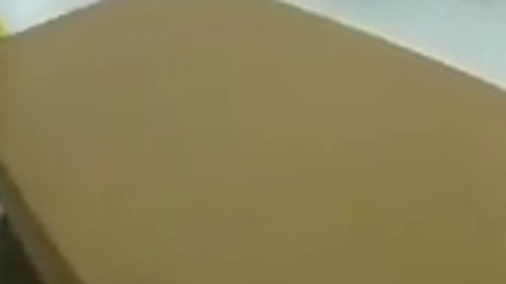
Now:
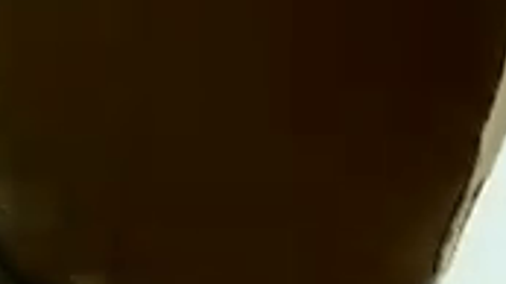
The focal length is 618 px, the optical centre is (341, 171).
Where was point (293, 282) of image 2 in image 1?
moved
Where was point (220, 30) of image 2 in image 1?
moved
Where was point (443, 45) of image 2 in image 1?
moved
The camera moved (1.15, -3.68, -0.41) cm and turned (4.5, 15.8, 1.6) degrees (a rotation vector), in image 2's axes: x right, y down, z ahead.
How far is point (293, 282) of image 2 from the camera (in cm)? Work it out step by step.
Match in image 1: it moved, so can't triangulate
Depth ≈ 15.4 cm
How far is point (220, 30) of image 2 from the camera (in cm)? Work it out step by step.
Match in image 1: it moved, so can't triangulate
Depth ≈ 16.7 cm
